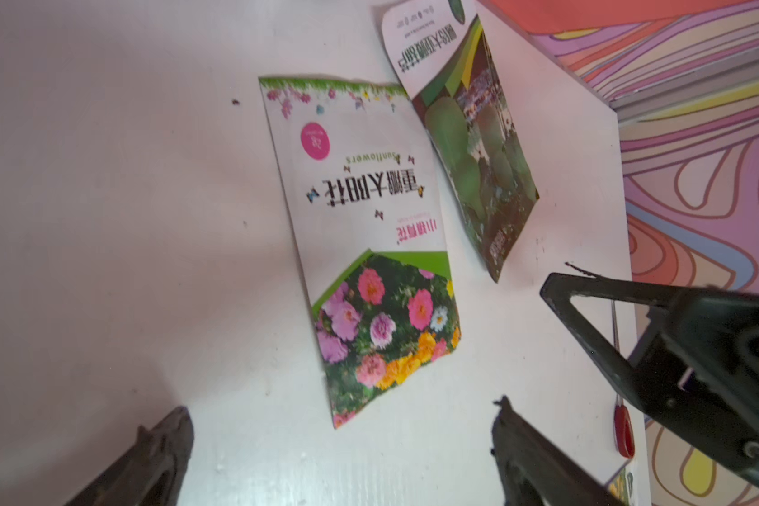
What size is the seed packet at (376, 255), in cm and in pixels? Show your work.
Physical span ≈ 15.0 cm
Endpoints: (339, 81), (403, 381)
Span in pixels = √((403 - 339)² + (381 - 81)²) = 307 px
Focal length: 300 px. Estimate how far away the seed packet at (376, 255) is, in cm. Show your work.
Distance from the camera = focal length × physical span / span in pixels = 300 × 15.0 / 307 = 14.7 cm
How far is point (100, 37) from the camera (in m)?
0.096
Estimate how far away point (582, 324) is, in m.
0.177
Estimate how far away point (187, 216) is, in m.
0.108
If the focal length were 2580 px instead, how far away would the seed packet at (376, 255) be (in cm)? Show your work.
Distance from the camera = focal length × physical span / span in pixels = 2580 × 15.0 / 307 = 126.1 cm
